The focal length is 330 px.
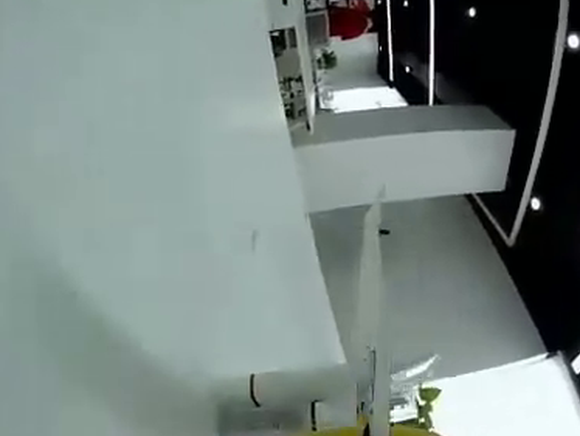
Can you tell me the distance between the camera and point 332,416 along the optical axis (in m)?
0.21

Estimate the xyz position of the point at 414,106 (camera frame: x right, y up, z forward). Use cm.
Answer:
(112.6, 111.1, 286.4)

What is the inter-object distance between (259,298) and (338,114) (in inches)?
111.27

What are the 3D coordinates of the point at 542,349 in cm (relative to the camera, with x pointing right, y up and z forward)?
(213.5, -109.4, 202.9)

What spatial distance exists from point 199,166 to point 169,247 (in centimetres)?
9.9

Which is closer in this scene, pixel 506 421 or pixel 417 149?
pixel 506 421

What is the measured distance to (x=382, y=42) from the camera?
5.53 meters

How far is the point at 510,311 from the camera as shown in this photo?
2384 mm

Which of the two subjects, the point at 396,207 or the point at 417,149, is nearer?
the point at 417,149

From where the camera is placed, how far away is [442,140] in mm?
2467

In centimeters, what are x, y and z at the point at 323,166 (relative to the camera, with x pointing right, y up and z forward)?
(26.5, 42.5, 270.0)

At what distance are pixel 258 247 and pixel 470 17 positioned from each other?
3.97 meters

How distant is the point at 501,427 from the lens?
5.597ft

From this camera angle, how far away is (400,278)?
9.484 ft

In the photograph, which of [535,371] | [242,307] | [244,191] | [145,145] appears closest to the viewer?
[145,145]

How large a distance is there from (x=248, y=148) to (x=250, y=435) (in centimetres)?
38.1

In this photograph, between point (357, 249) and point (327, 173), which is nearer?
point (327, 173)

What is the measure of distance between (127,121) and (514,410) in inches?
111.55

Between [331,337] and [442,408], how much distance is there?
1.62 meters

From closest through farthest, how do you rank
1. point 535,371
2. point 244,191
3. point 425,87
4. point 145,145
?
1. point 145,145
2. point 244,191
3. point 535,371
4. point 425,87

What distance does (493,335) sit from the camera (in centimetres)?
226.5

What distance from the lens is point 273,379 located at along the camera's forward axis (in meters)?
0.23

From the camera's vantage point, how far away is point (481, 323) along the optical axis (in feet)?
7.80
